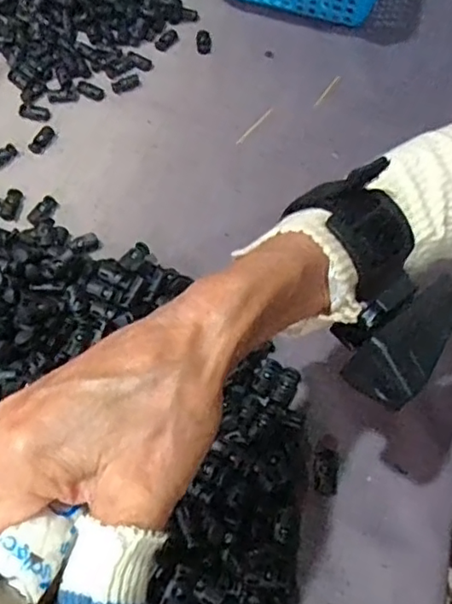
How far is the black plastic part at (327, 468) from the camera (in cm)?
38.1
